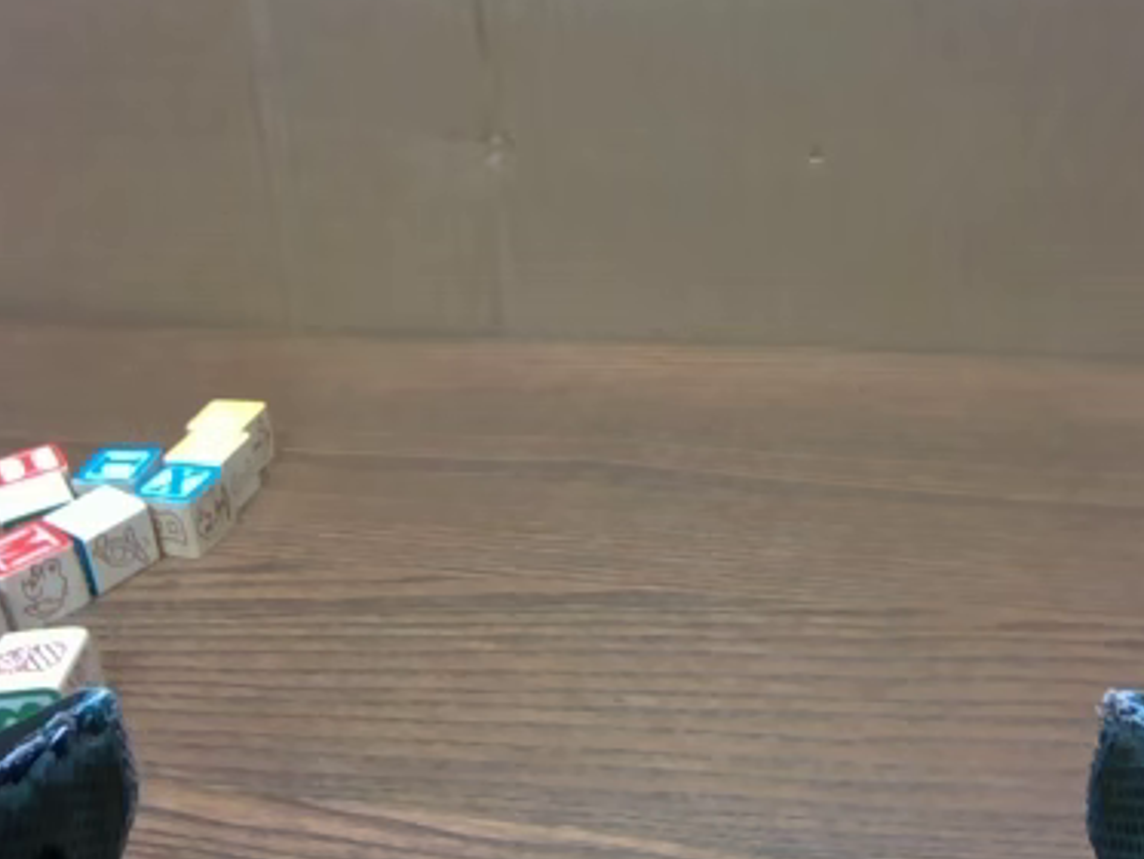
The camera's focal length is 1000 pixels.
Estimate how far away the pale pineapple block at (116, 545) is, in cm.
43.0
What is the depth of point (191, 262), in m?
0.678
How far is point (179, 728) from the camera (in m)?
0.348
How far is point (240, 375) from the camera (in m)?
0.615
